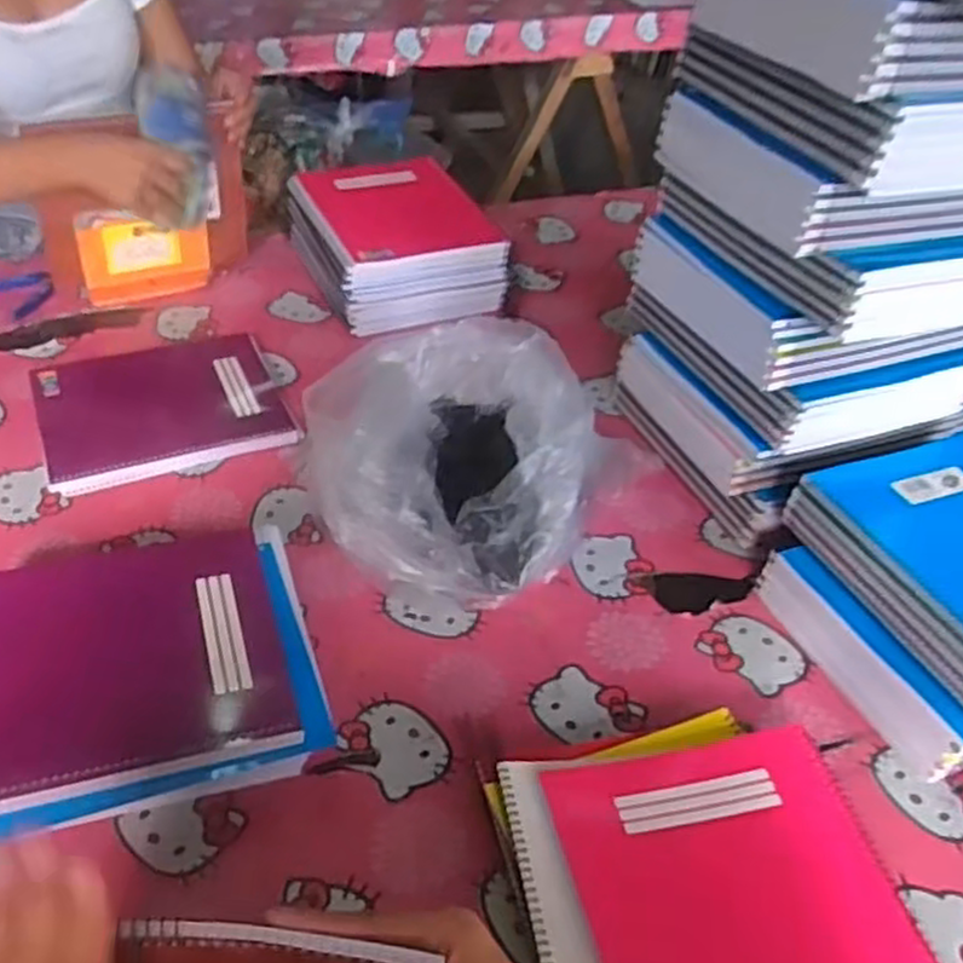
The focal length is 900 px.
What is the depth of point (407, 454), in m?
0.757
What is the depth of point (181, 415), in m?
0.954
